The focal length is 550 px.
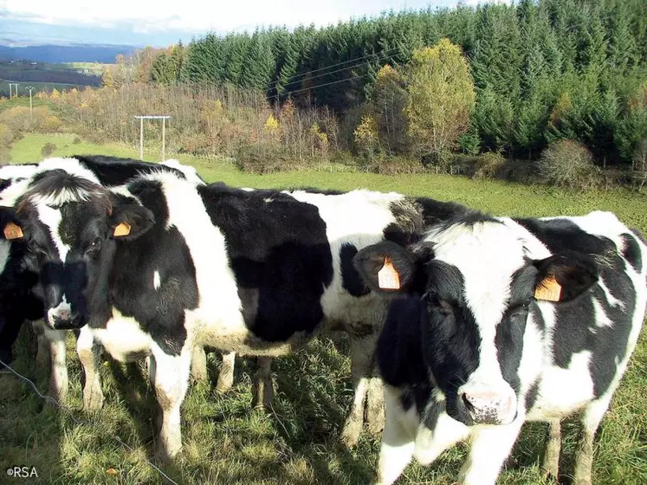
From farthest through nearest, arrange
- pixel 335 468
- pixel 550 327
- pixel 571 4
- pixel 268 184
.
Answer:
pixel 571 4 > pixel 268 184 > pixel 335 468 > pixel 550 327

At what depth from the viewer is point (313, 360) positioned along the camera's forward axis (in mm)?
6934

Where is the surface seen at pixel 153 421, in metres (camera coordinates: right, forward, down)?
(-1.70, 5.46, 1.79)

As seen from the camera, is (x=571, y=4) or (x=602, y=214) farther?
(x=571, y=4)

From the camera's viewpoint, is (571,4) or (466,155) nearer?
(466,155)

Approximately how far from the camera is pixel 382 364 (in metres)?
3.93

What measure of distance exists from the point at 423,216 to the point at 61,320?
349 cm

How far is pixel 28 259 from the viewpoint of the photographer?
17.3ft

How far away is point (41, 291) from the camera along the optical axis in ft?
15.8

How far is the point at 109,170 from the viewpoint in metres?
7.70

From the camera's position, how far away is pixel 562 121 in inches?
1854

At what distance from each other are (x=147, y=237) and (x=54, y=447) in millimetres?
1958

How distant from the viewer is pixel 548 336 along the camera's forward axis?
3.92 m

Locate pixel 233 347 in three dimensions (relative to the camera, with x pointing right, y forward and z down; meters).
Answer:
(-0.89, 5.39, 1.04)

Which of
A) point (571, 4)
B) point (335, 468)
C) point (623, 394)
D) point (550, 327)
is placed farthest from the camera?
point (571, 4)

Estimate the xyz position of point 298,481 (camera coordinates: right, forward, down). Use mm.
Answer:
(-206, 4473, 1960)

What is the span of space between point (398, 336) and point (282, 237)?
1866mm

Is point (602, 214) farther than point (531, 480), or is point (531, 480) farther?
point (602, 214)

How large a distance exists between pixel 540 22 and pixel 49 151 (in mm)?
57940

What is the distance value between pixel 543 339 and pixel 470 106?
185 feet

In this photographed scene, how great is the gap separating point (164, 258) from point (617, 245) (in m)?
4.06

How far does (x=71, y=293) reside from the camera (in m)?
4.45

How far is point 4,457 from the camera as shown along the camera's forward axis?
455 cm
